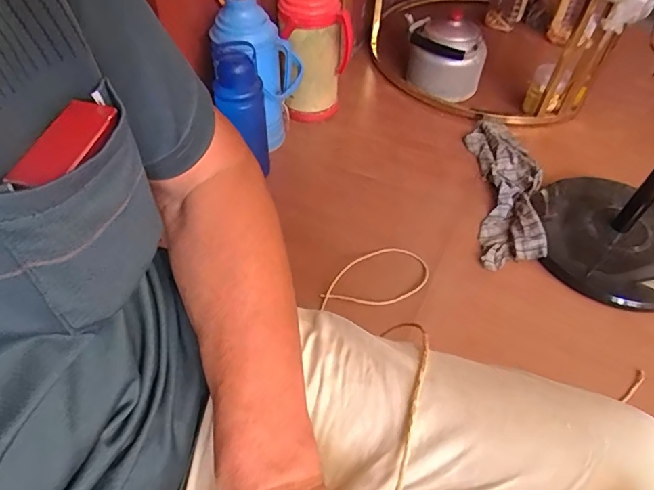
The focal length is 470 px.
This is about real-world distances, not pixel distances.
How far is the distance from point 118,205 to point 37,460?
13.3 cm

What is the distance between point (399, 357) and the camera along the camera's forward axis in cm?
36.2

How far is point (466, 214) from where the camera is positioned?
3.571 feet

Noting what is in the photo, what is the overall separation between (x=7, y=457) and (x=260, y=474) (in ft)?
0.414

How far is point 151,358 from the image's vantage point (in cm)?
30.1

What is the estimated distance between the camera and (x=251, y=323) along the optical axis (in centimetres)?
30.2

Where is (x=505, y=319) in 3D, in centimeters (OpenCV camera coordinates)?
(36.5, 15.3, 96.5)

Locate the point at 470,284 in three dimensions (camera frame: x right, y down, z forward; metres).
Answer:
(0.305, 0.084, 1.005)

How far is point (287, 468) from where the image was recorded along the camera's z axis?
277 millimetres

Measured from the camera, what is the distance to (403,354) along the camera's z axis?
36.7 centimetres

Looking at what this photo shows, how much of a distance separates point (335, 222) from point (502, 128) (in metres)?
0.559

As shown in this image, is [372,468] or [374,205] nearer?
[372,468]

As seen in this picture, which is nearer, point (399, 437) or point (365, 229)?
point (399, 437)

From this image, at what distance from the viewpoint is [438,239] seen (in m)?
1.060

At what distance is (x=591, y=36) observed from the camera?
4.156ft

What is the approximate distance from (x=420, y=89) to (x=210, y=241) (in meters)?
1.161

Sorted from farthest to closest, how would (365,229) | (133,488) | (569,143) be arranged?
(569,143) → (365,229) → (133,488)

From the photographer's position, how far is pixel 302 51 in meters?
1.107

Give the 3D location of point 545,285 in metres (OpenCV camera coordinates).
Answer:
(0.451, 0.085, 0.974)

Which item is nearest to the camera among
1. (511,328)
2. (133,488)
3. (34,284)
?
(34,284)

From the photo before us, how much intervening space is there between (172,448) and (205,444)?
3.8 centimetres

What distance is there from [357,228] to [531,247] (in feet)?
1.252

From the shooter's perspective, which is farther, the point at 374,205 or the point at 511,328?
the point at 374,205
